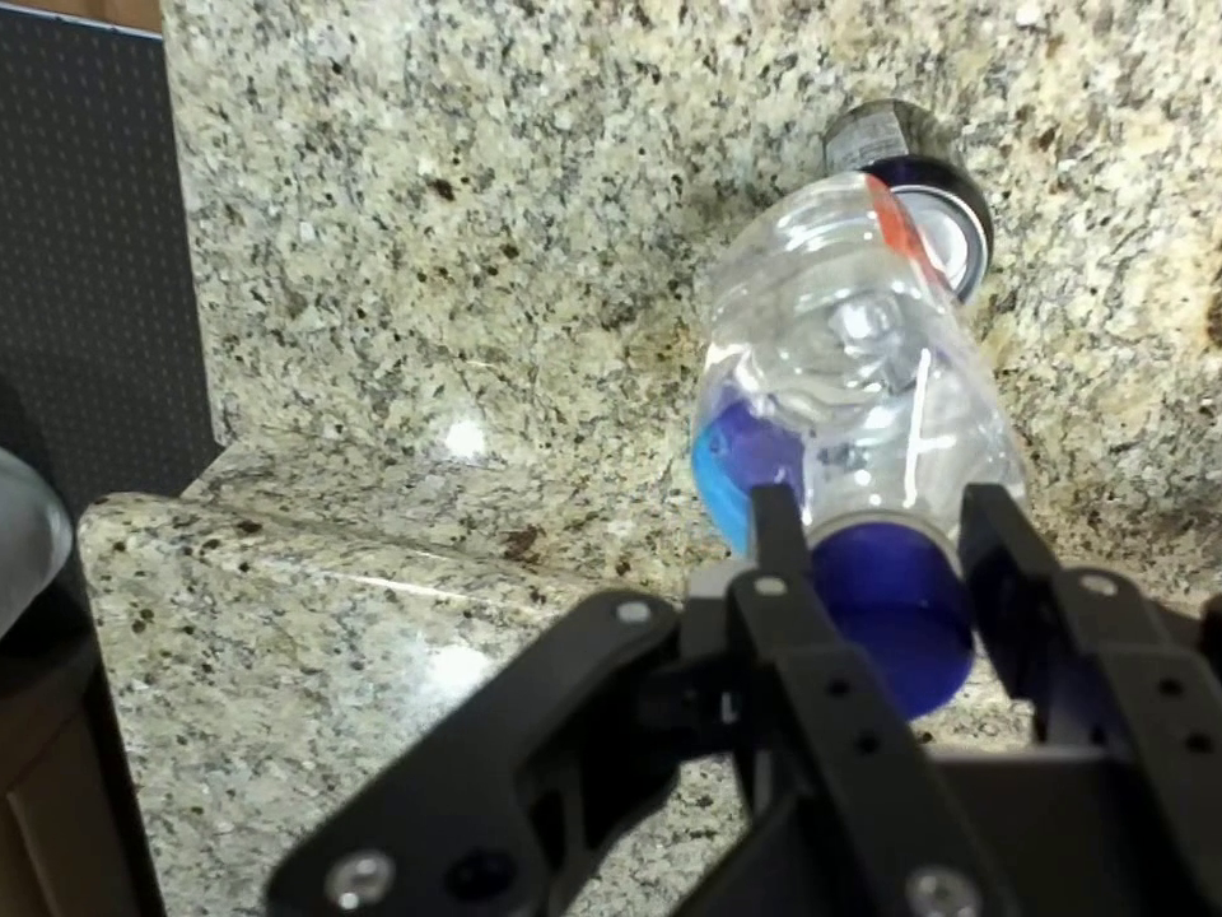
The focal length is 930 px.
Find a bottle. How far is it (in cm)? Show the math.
Pixel: (849, 412)
Edges: (711, 517), (995, 393)
Size in pixels = sqrt((995 - 711)^2 + (517 - 393)^2) = 310 px
True size: about 6.5 cm
Depth = focal length * true size / size in pixels = 930 * 6.5 / 310 = 19.5 cm
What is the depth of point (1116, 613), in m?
0.122
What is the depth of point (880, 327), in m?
0.197
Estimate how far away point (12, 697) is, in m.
1.685
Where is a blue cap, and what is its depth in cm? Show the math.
Pixel: (890, 587)
Edges: (850, 526), (955, 692)
Size in pixels = sqrt((955 - 850)^2 + (692 - 526)^2) = 196 px
True size: about 3.3 cm
Depth = focal length * true size / size in pixels = 930 * 3.3 / 196 = 15.7 cm
